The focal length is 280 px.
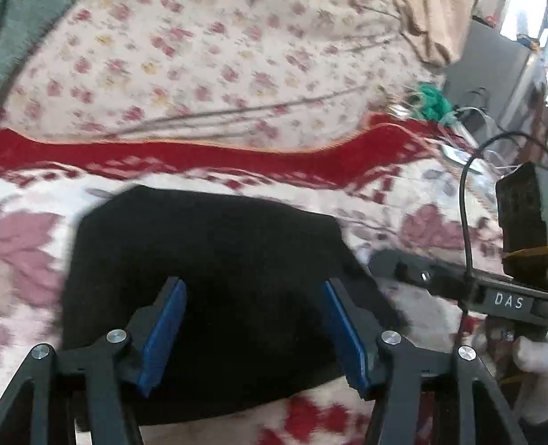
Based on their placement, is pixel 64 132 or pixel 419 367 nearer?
pixel 419 367

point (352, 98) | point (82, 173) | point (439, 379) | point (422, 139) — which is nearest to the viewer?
point (439, 379)

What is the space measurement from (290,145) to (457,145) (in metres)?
0.381

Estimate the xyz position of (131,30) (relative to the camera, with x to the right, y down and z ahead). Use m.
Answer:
(-0.235, -0.328, 0.337)

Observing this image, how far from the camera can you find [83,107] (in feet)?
1.102

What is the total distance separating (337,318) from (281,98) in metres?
0.458

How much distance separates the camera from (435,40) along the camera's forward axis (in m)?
0.539

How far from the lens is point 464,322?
0.277 meters

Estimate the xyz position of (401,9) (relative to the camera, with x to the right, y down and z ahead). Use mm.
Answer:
(345, -545, 499)

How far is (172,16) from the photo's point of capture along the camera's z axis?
362 millimetres

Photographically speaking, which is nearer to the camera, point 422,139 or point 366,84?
point 422,139

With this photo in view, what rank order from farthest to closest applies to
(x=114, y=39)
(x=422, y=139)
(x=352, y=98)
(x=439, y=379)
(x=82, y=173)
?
(x=352, y=98) > (x=422, y=139) > (x=114, y=39) > (x=82, y=173) > (x=439, y=379)

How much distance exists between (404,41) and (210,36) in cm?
51.6

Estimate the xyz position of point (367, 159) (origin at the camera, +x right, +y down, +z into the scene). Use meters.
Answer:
(0.182, -0.120, 0.500)

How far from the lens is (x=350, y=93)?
0.528 metres

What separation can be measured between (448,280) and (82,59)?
0.540m

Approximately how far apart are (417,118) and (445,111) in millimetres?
142

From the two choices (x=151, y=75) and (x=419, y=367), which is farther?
(x=151, y=75)

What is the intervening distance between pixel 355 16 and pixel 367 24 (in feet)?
0.136

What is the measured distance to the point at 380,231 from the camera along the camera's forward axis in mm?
383

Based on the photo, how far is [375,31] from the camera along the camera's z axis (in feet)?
1.716

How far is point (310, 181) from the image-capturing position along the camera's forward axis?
445 millimetres

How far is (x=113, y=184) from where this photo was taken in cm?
28.2
